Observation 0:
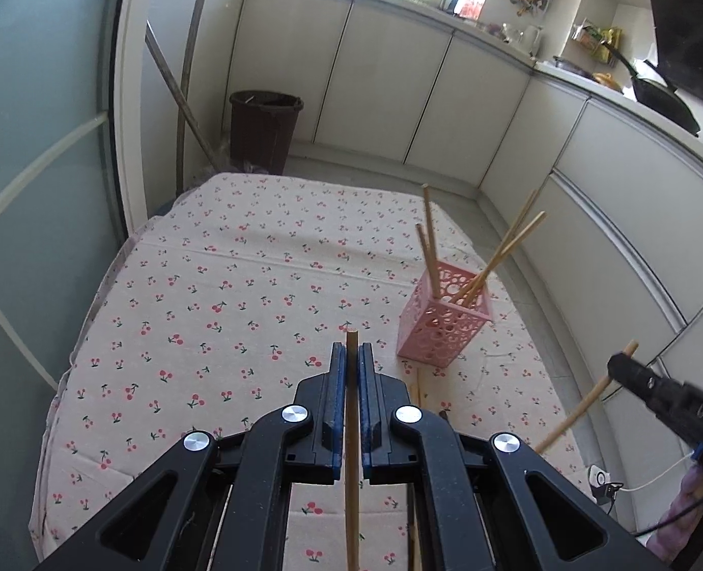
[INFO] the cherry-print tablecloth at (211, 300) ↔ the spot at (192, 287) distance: 3 centimetres
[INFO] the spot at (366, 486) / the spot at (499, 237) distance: 127 centimetres
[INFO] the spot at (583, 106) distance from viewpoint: 73 centimetres
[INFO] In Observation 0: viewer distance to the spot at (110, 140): 28 centimetres
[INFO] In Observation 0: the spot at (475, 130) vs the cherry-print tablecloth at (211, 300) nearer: the cherry-print tablecloth at (211, 300)
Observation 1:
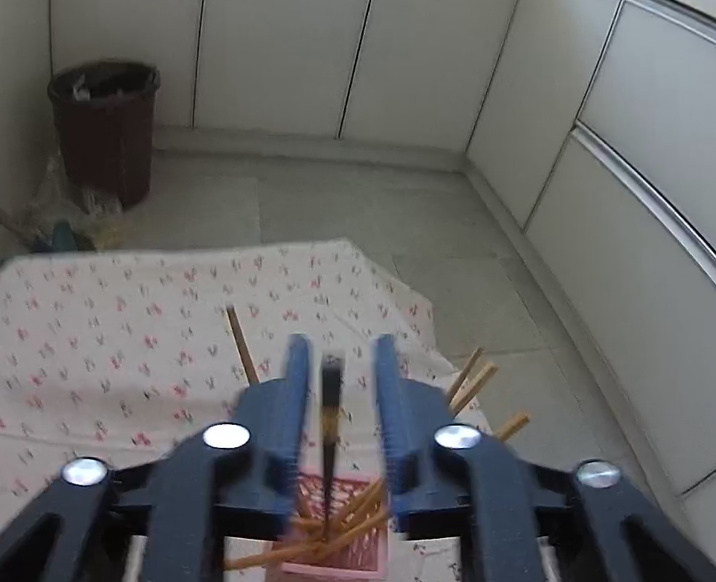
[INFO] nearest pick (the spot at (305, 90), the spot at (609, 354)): the spot at (609, 354)
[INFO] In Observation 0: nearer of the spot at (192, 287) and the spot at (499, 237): the spot at (192, 287)
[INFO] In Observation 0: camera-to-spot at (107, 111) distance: 25 centimetres
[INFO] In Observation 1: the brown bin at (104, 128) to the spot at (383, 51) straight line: 72 centimetres
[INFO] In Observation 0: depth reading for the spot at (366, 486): 25 centimetres
